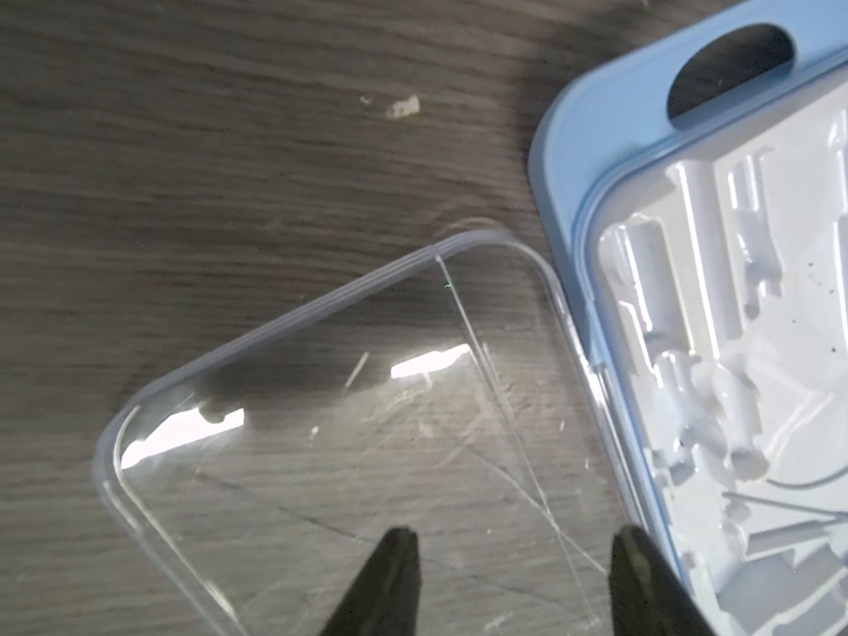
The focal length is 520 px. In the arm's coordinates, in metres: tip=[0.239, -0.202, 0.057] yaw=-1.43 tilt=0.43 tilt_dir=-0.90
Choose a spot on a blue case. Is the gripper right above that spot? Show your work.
Blue case: pixel (620, 139)
Where the gripper would land: (437, 434)
Error right in the image ≈ 0.038 m
Error up in the image ≈ 0.069 m
Image right, in the arm's axes = (cos(yaw), sin(yaw)) = (cos(-1.43), sin(-1.43)) = (0.140, -0.990)
Image up, in the arm's axes = (-sin(yaw), cos(yaw)) = (0.990, 0.140)
Move = error right · image right + error up · image up = 0.038 · (0.140, -0.990) + 0.069 · (0.990, 0.140) = (0.074, -0.028) m
Target = tip + move = (0.239, -0.202) + (0.074, -0.028) = (0.313, -0.230) m
Distance to move = √(0.074² + (-0.028)²) = 0.079 m
Lined up (within 0.02 m)? 0.079 ≥ 0.02, so no
